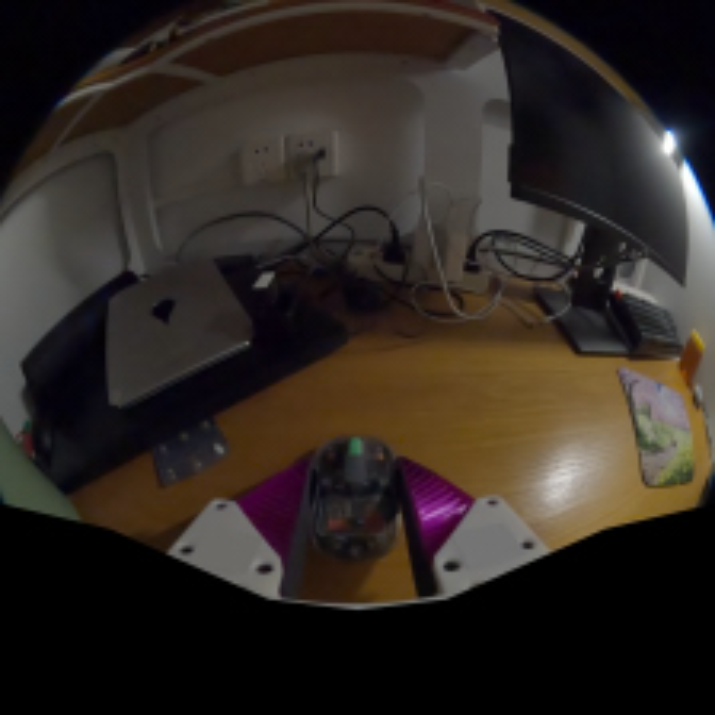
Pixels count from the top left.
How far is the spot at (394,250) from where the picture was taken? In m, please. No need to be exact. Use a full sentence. The spot at (394,250) appears at a camera distance of 0.42 m.
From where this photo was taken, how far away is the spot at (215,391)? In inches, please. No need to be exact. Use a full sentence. Measured from the camera, the spot at (215,391) is 9 in away.
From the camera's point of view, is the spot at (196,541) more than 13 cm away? Nope.
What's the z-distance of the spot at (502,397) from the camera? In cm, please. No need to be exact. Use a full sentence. From the lens, the spot at (502,397) is about 26 cm away.
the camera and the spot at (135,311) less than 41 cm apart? Yep.
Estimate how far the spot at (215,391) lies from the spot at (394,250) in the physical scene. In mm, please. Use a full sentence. From the spot at (394,250) to the spot at (215,391) it is 337 mm.
